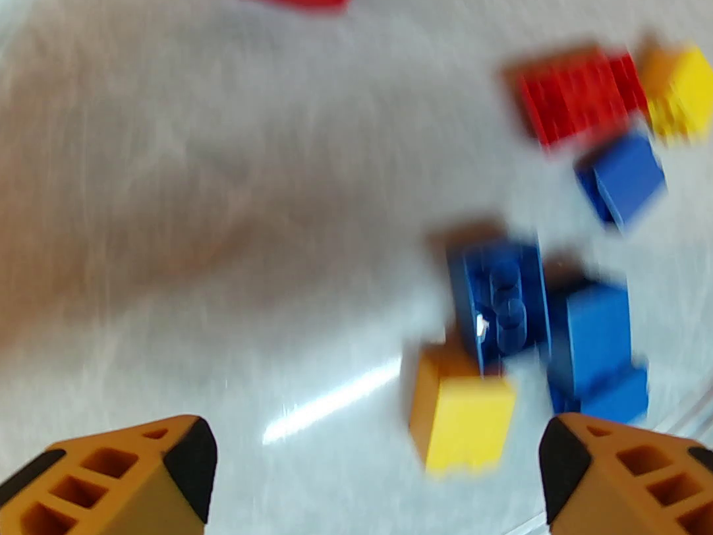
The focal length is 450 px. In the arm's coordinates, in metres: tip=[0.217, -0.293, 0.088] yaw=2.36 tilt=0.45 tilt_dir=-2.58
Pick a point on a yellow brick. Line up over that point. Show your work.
Yellow brick: at (466, 410)
Where the gripper would land: (322, 325)
Offset right in the image ≈ 0.049 m
Offset up in the image ≈ -0.027 m
Image right, in the arm's axes = (cos(yaw), sin(yaw)) = (cos(2.36), sin(2.36)) = (-0.710, 0.704)
Image up, in the arm's axes = (-sin(yaw), cos(yaw)) = (-0.704, -0.710)
Move = offset right × image right + offset up × image up = 0.049 × (-0.710, 0.704) + (-0.027) × (-0.704, -0.710) = (-0.016, 0.054) m
New position = tip + move = (0.217, -0.293) + (-0.016, 0.054) = (0.201, -0.239) m
Length of the move = √((-0.016)² + 0.054²) = 0.056 m
Already lined up (within 0.02 m)? 0.056 ≥ 0.02, so no
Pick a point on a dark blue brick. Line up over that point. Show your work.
Dark blue brick: at (499, 298)
Where the gripper would land: (322, 325)
Offset right in the image ≈ 0.064 m
Offset up in the image ≈ 0.014 m
Image right, in the arm's axes = (cos(yaw), sin(yaw)) = (cos(2.36), sin(2.36)) = (-0.710, 0.704)
Image up, in the arm's axes = (-sin(yaw), cos(yaw)) = (-0.704, -0.710)
Move = offset right × image right + offset up × image up = 0.064 × (-0.710, 0.704) + 0.014 × (-0.704, -0.710) = (-0.055, 0.035) m
New position = tip + move = (0.217, -0.293) + (-0.055, 0.035) = (0.162, -0.258) m
Length of the move = √((-0.055)² + 0.035²) = 0.065 m
Already lined up (within 0.02 m)? 0.065 ≥ 0.02, so no
